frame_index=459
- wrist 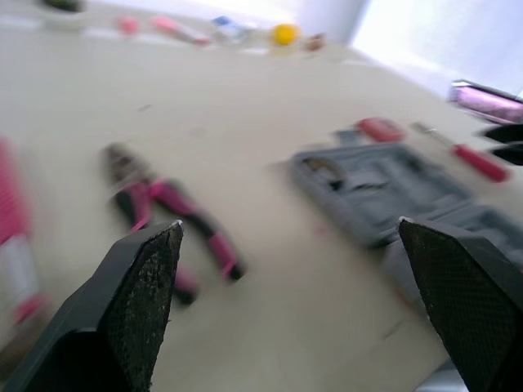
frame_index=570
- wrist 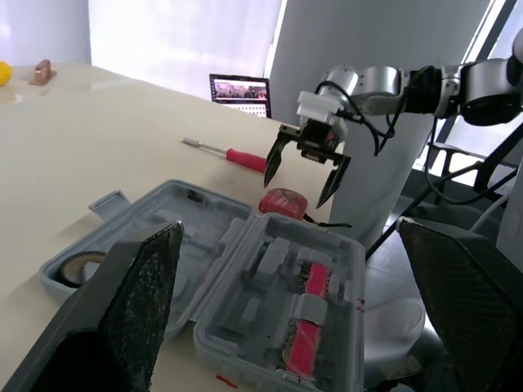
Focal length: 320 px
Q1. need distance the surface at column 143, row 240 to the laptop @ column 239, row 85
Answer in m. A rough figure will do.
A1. 1.11

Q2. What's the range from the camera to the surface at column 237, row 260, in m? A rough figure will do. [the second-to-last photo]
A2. 0.19

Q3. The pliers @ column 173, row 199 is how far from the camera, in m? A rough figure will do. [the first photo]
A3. 0.22

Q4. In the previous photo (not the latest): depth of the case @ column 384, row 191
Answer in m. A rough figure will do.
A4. 0.31

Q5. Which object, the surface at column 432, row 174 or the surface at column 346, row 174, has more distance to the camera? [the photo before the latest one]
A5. surface at column 432, row 174

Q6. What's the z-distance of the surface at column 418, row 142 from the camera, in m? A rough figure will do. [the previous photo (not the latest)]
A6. 0.47

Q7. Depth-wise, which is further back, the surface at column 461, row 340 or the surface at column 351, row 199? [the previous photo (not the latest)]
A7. surface at column 351, row 199

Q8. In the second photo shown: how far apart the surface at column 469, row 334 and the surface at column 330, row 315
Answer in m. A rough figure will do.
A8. 0.20

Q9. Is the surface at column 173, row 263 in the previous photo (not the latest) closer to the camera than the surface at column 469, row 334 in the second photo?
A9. no

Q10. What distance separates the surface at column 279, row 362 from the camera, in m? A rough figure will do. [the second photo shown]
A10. 0.22

